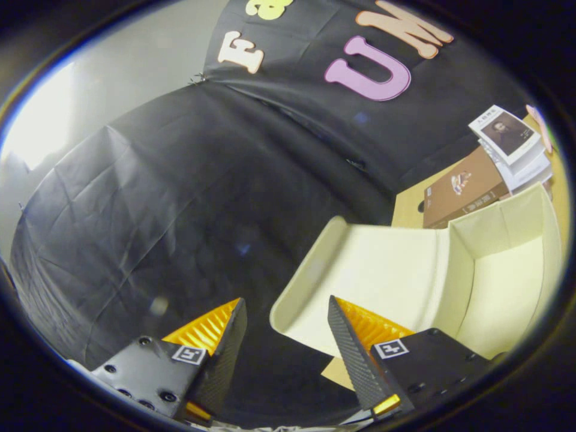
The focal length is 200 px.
d(the surface at (249, 132), the surface at (345, 205))	53.9 cm
d(the surface at (195, 125), the surface at (414, 121))	91.1 cm
d(the surface at (206, 133), the surface at (345, 199))	67.2 cm
the surface at (345, 205) depth	80.0 cm
the surface at (249, 132) depth from viewpoint	76.0 cm
